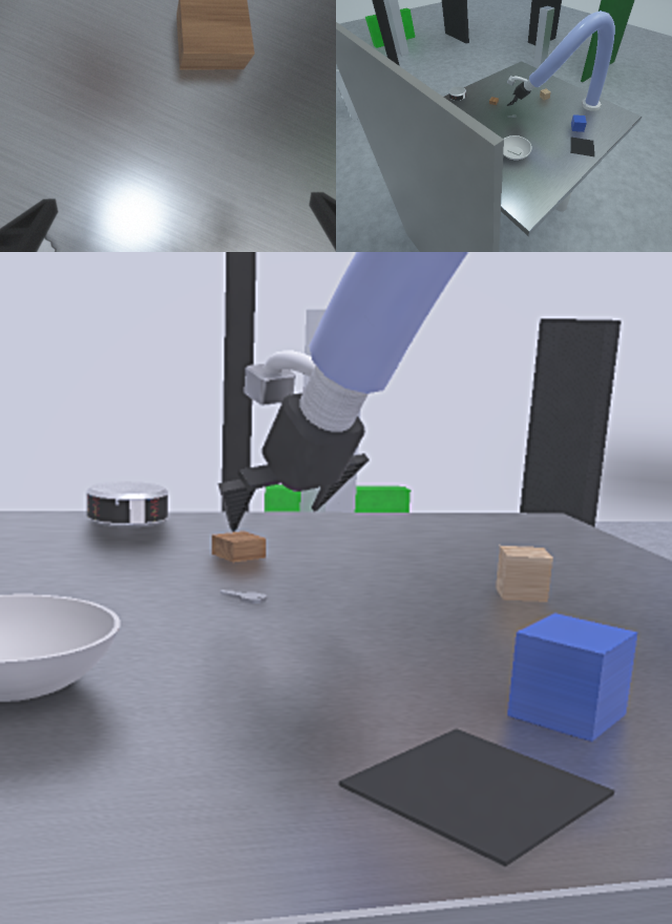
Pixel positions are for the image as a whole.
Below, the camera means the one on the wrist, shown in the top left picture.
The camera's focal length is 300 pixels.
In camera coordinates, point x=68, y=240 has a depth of 14.1 centimetres.
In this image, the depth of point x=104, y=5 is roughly 17.4 centimetres.
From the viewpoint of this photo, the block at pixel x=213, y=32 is 15.3 centimetres away.
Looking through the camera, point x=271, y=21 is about 17.9 centimetres away.
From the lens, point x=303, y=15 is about 18.2 centimetres away.
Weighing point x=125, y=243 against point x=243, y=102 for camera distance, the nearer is point x=125, y=243.
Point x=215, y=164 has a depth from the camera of 15.4 centimetres.
